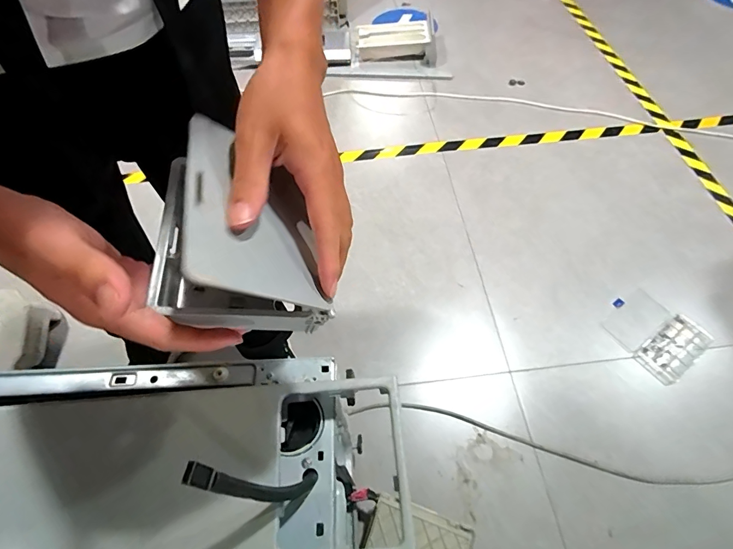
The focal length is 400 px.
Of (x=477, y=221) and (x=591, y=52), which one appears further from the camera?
(x=591, y=52)

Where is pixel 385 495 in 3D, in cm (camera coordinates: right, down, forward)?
(3.5, 41.0, 74.3)

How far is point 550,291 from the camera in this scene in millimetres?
1059

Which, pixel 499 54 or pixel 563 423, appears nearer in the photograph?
pixel 563 423

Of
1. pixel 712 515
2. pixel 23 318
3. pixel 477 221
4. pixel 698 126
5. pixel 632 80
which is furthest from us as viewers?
pixel 632 80

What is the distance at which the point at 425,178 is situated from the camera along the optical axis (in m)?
1.267

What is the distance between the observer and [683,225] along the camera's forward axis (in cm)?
116.1

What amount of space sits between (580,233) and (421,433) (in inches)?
28.96

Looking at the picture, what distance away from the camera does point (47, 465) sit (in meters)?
0.344

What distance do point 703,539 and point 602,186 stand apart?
35.81 inches

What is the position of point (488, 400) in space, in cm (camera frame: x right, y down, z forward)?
(27.8, 28.7, 91.4)

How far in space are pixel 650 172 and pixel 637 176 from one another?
3.9 cm

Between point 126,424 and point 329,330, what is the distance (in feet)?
2.174

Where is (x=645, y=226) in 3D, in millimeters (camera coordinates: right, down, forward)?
(813, -139, 1173)

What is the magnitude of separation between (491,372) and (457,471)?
0.776 ft

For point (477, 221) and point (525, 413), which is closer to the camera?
point (525, 413)

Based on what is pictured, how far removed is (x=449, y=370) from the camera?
96.3 cm

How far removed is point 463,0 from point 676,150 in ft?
3.776

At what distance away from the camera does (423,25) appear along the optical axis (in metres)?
1.591

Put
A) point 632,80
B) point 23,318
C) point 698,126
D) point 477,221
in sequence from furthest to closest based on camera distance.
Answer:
point 632,80, point 698,126, point 477,221, point 23,318

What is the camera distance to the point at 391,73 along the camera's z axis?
5.054ft

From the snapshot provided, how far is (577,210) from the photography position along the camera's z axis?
1.212 metres

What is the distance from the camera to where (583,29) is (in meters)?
1.688
